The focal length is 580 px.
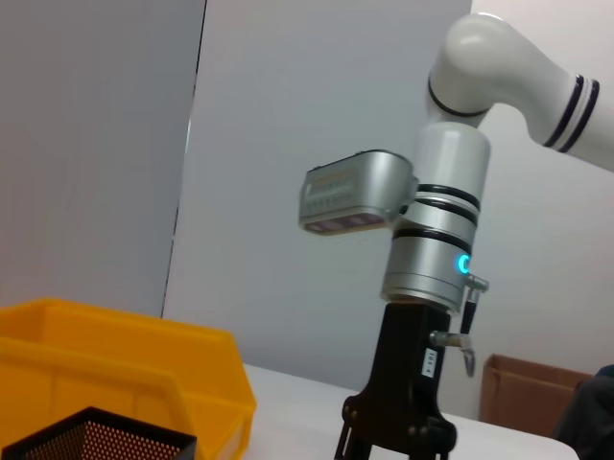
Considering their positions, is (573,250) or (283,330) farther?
(573,250)

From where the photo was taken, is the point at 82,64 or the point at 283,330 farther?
the point at 283,330

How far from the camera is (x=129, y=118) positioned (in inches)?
29.29

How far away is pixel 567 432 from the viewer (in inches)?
69.44

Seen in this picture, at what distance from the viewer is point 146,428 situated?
0.34m

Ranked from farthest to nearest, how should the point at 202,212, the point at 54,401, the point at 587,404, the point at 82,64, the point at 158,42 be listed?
the point at 587,404
the point at 202,212
the point at 158,42
the point at 82,64
the point at 54,401

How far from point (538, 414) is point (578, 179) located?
970 mm

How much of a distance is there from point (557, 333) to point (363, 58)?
2.00 metres

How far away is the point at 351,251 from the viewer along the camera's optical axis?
2.980ft

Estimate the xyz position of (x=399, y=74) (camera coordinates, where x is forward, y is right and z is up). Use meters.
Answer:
(0.884, 0.149, 0.239)

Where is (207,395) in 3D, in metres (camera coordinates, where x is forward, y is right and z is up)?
(0.531, -0.084, -0.147)

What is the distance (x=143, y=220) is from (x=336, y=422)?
380mm

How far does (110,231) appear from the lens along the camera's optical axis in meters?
0.74

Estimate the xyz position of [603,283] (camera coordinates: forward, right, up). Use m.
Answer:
(2.465, 1.266, -0.211)

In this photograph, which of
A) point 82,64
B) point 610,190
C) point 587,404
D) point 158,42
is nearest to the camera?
point 82,64

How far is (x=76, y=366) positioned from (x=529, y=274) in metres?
2.35

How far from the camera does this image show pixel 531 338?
2.48 meters

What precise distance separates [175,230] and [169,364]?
41.0cm

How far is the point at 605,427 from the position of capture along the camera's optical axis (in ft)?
5.35

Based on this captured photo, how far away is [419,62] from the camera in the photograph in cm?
88.2

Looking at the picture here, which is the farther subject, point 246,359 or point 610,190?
point 610,190

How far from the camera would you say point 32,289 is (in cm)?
61.2

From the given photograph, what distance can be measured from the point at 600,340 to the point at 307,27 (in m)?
2.16
